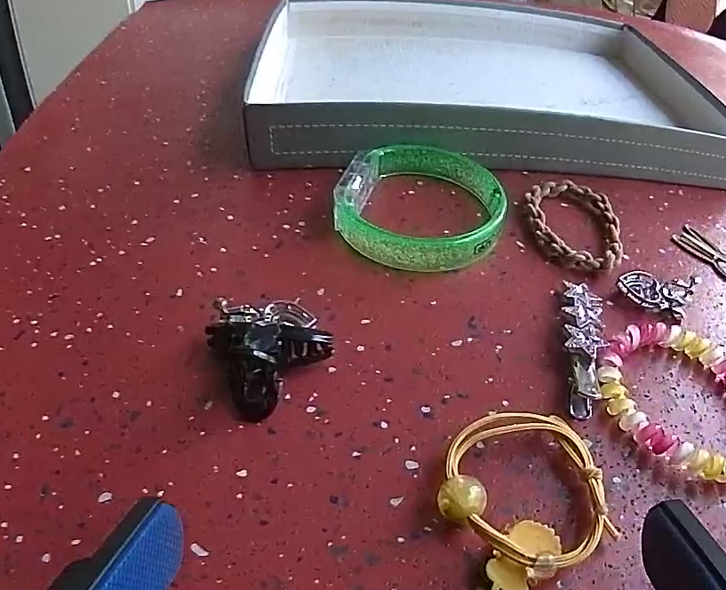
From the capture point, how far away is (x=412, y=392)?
0.571 feet

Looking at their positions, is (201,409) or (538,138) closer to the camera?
(201,409)

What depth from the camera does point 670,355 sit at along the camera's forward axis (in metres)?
0.18

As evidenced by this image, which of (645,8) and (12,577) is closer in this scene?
(12,577)

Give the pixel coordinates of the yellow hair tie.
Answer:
(523, 509)

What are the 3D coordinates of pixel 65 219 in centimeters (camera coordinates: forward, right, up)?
(24.6, -15.0, 4.1)

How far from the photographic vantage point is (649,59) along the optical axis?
0.36 meters

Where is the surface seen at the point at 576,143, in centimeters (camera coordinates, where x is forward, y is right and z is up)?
(25.3, 10.5, 7.8)

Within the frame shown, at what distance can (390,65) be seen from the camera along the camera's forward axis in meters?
0.35

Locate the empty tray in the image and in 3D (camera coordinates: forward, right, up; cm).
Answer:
(492, 141), at (25.4, 6.2, 7.5)

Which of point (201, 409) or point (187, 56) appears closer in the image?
point (201, 409)

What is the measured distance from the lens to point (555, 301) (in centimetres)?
20.3

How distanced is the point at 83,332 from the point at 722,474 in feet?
0.77

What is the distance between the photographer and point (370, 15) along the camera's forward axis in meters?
0.39

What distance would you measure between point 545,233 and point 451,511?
132mm

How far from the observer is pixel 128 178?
26.7 cm

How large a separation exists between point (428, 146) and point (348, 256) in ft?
0.24

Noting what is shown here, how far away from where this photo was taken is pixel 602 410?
0.552 feet

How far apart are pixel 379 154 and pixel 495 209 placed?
59mm
